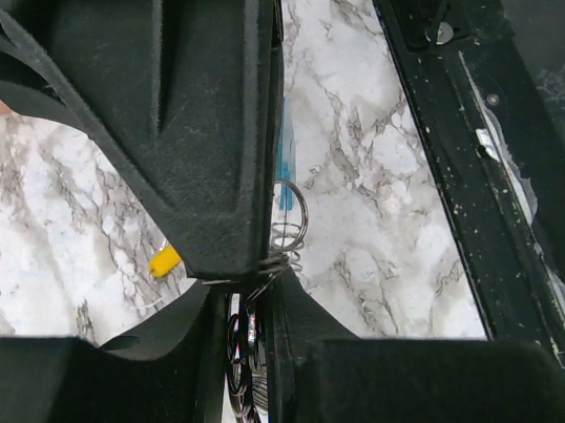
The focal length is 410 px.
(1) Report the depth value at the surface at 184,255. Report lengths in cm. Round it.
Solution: Estimated at 8 cm.
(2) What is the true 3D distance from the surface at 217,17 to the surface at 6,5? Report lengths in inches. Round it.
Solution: roughly 2 in
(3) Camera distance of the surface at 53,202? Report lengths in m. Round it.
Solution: About 0.46 m from the camera.
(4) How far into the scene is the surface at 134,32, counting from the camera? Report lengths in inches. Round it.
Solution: Around 4 in.
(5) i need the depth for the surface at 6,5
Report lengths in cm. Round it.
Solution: I'd say 9 cm.
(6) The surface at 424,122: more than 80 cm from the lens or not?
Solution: no
